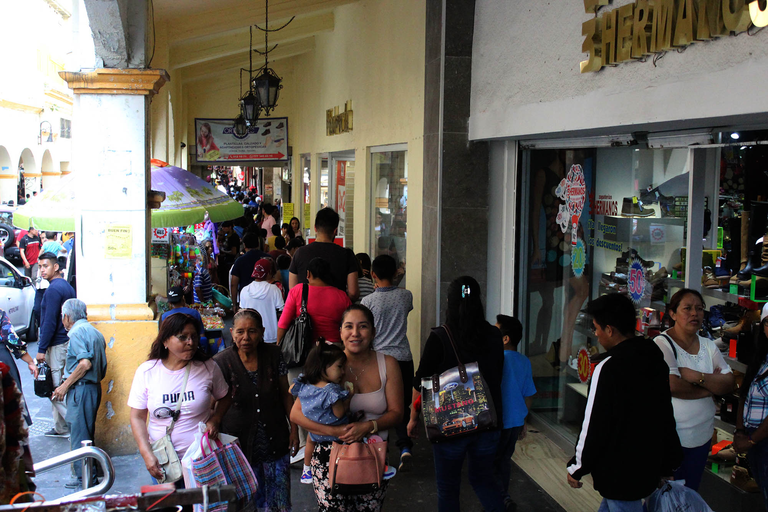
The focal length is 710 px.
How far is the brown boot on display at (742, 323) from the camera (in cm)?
478.5
